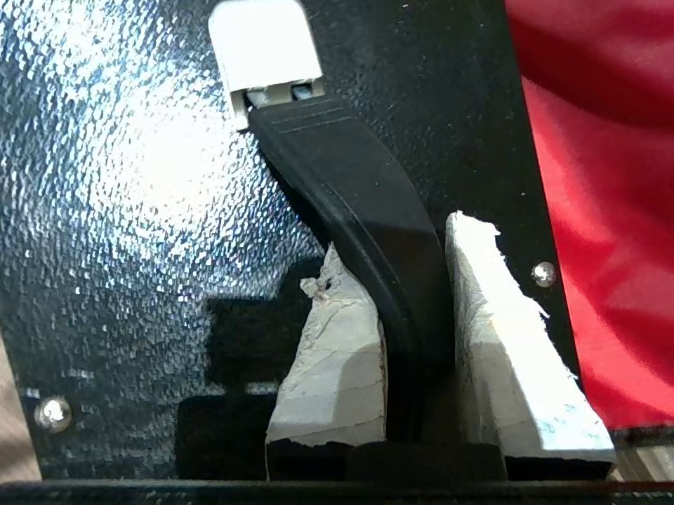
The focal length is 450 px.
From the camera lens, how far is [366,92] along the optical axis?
147 millimetres

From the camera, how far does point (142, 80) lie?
0.134m

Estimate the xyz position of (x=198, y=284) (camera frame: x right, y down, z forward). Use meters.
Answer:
(-0.041, 0.009, 0.137)

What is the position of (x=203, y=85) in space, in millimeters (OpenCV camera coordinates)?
(-39, -50, 138)

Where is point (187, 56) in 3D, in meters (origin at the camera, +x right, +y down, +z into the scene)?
(-0.044, -0.058, 0.137)

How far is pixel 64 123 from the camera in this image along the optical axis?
0.424 ft

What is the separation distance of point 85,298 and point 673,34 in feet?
0.786

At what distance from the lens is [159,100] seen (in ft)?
0.444

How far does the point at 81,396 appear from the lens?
0.433ft

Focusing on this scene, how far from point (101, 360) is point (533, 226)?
14.4 cm

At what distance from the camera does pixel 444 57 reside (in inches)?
6.04

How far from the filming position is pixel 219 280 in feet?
0.454

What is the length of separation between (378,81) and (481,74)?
0.127 ft

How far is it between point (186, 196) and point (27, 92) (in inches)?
1.86

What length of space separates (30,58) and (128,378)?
0.296 feet

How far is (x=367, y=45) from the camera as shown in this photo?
147 mm

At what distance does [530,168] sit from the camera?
0.157 m
